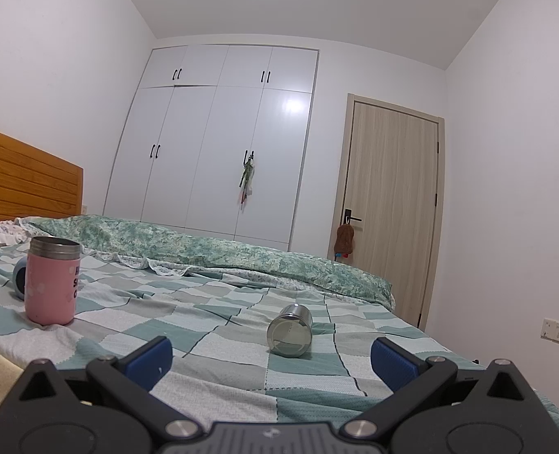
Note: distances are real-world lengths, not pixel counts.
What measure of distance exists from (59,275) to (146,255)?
940 mm

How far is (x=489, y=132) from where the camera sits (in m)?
1.740

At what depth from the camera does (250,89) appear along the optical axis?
2.558 meters

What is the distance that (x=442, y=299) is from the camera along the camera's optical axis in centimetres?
212.0

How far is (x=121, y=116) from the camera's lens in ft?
8.307

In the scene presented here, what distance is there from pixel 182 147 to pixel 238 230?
90.7 centimetres

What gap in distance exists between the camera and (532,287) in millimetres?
1136

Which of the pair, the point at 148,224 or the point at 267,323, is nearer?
the point at 267,323

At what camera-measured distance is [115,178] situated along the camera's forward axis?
2536mm

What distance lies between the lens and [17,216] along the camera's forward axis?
1.367 meters

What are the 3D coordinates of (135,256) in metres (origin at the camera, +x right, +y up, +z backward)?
(-0.604, -0.111, -1.182)

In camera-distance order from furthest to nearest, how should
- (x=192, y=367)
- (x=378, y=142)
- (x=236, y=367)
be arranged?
(x=378, y=142), (x=236, y=367), (x=192, y=367)

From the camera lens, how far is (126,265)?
1.053 meters

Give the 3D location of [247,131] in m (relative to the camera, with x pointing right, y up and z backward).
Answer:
(-0.266, 0.820, -2.506)

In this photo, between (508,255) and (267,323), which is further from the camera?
(508,255)

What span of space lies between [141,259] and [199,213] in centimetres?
133.8

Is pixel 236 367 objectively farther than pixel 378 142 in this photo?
No

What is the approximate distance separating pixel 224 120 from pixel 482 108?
212.1cm

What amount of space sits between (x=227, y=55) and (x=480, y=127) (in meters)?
2.320

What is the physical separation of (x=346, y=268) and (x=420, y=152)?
170.9 centimetres

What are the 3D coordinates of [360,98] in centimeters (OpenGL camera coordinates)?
(71.7, 116.2, -250.2)

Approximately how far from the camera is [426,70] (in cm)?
253.0

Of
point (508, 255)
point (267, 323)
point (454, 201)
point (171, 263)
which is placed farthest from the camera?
point (454, 201)
